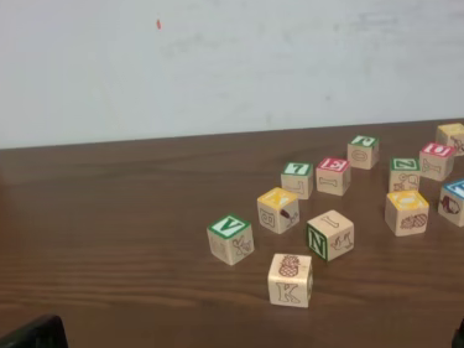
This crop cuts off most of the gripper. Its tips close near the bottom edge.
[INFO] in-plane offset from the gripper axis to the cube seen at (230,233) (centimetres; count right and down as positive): -2.3, +11.4
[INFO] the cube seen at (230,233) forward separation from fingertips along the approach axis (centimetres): 23.5
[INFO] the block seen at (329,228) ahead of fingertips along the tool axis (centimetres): 22.9
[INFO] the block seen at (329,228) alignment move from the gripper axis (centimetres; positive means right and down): +6.3, +10.5
